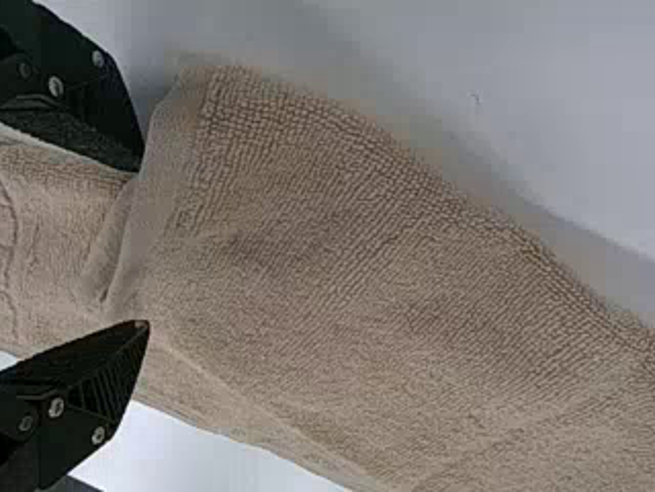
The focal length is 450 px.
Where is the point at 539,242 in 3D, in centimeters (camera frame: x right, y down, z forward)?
(8.2, -0.1, 17.6)

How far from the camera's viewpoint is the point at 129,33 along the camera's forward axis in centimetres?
17.7

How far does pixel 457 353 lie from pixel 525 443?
0.204ft

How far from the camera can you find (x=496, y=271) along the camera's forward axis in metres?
0.176

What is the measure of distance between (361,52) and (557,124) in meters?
0.072

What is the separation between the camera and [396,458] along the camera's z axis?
0.783ft

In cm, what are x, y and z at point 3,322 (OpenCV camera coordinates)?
(-19.7, 4.7, 26.0)

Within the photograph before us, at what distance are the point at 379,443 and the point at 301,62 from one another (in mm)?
190

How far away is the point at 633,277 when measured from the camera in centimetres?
17.8

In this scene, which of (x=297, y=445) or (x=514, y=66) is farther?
(x=297, y=445)

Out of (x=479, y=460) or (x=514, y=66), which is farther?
(x=479, y=460)

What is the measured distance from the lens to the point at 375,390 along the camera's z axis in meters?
0.214

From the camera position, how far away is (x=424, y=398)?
8.21 inches

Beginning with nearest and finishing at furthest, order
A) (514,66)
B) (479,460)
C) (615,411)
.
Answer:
(514,66)
(615,411)
(479,460)

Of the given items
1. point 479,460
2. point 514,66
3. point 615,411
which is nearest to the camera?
point 514,66

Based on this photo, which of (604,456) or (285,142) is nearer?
(285,142)

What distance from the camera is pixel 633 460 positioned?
0.193m

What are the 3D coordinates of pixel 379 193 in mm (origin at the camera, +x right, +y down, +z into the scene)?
(19, -19, 165)

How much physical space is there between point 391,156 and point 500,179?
0.142ft

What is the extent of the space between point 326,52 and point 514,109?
6.9 cm

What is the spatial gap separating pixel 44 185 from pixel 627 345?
0.845 feet

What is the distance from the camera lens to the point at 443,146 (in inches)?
6.60

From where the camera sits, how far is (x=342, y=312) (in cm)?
19.5
